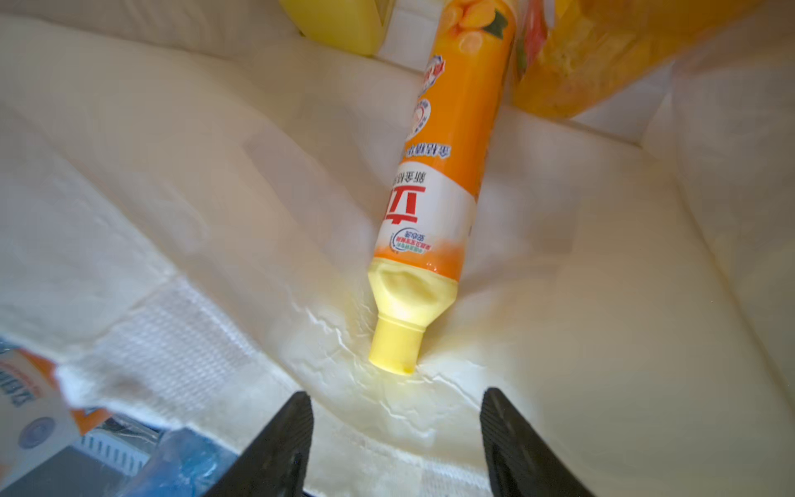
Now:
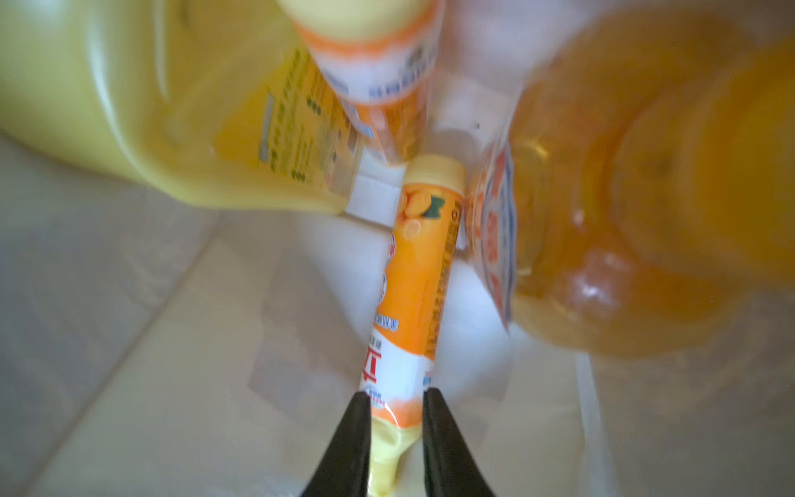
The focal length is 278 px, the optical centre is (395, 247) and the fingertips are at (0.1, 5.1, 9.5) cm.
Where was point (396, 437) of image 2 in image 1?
[440, 292]
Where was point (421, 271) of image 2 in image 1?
[480, 92]
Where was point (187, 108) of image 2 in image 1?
out of view
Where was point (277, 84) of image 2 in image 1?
out of view
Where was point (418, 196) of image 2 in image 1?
[479, 6]
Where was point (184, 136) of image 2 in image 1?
out of view
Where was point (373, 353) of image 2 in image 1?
[410, 189]
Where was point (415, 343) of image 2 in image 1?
[468, 177]
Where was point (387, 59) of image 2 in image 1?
out of view
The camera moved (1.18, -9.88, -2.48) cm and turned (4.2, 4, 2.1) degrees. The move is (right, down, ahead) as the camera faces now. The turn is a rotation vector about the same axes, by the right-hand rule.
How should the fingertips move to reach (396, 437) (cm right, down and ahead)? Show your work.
Same point in image 1: (440, 292)
Lens distortion: small
Corrected for the turn = (440, 292) rotated by (-4.2, -4, -2.1) degrees = (423, 311)
Disparity in y = 311 - 437 = -126 px
Pixels from centre = 311 - 247 = 64 px
Depth = (focal length × move down - pixels from centre × move ahead) / disparity = (278 × (-9.88) - 64 × (-2.48)) / (-126) = (-2746.64 - (-158.72)) / (-126) = -2587.92 / (-126) = 20.5 cm
Right of the camera ≈ 0.1 cm
Down from the camera ≈ 13.1 cm
From the fingertips = (right, down, depth) - fingertips = (0.1, 13.1, 20.5) - (0.1, 5.1, 9.5) = (0.0, 8.0, 11.0) cm
Between the fingers? no
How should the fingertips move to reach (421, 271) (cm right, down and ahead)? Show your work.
Same point in image 1: (480, 92)
Lens distortion: small
Corrected for the turn = (480, 92) rotated by (-4.2, -4, -2.1) degrees = (451, 118)
Disparity in y = 118 - 271 = -153 px
Pixels from centre = 118 - 247 = -129 px
Depth = (focal length × move down - pixels from centre × move ahead) / disparity = (278 × (-9.88) - (-129) × (-2.48)) / (-153) = (-2746.64 - 319.92) / (-153) = -3066.56 / (-153) = 20.0 cm
Right of the camera = (x - centre x) × depth / focal length = (421 - 395) × 20.0 / 278 = 1.9 cm
Down from the camera = (y - centre y) × depth / focal length = (271 - 247) × 20.0 / 278 = 1.7 cm
From the fingertips = (right, down, depth) - fingertips = (1.9, 1.7, 20.0) - (0.1, 5.1, 9.5) = (1.8, -3.4, 10.5) cm
Between the fingers? no
